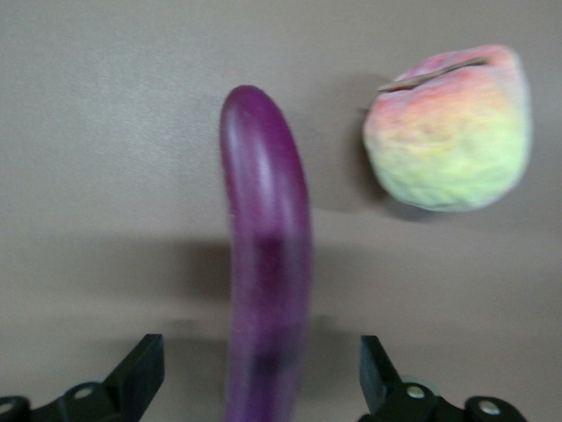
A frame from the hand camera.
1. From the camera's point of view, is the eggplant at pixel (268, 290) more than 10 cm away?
yep
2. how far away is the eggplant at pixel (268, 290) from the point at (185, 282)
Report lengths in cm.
Approximately 5 cm.
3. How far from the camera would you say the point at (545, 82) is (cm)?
The camera is 22 cm from the point at (545, 82).
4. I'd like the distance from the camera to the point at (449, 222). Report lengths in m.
Approximately 0.21 m.
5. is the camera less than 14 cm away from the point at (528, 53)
nope
